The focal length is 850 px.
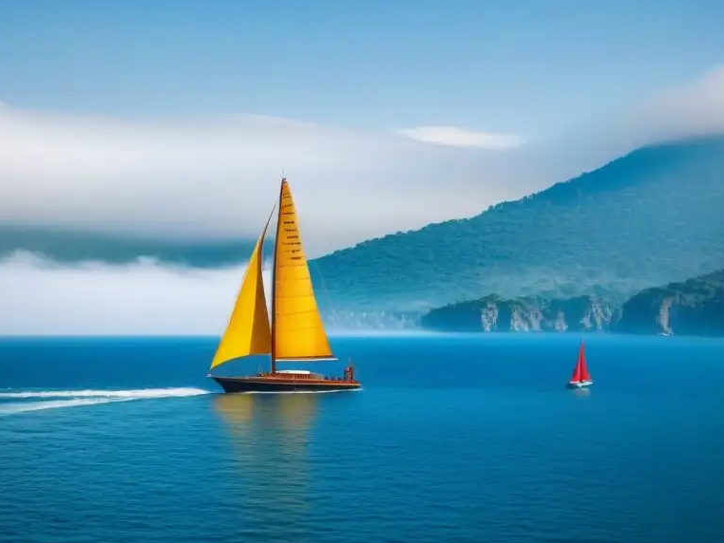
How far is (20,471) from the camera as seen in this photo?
61.8 metres

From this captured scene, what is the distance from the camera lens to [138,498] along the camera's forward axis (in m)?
53.1

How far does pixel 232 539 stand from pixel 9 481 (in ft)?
74.6

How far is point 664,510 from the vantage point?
51394 mm

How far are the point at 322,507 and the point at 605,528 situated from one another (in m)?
16.4

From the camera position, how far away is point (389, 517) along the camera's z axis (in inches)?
1913

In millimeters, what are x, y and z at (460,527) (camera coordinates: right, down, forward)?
(5408, 14117, 46737)

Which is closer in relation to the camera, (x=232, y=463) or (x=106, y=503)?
(x=106, y=503)

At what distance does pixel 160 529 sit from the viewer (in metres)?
45.4

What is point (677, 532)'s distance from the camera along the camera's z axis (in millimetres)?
46061

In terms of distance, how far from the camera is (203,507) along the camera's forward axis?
50.7 metres

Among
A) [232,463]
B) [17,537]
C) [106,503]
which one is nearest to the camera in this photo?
[17,537]

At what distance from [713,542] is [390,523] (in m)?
16.8

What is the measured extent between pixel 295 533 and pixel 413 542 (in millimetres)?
6397

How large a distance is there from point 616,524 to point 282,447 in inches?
1345

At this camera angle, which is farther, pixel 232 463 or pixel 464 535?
pixel 232 463

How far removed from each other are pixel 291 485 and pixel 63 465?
1922cm

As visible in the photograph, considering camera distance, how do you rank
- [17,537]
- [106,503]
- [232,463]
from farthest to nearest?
1. [232,463]
2. [106,503]
3. [17,537]

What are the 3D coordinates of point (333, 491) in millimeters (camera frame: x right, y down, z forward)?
(-1926, 14540, 55894)

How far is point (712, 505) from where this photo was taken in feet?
173

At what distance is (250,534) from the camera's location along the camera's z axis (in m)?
44.5

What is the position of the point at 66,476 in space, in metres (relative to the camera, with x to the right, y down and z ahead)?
(-21.12, 14.66, 60.22)
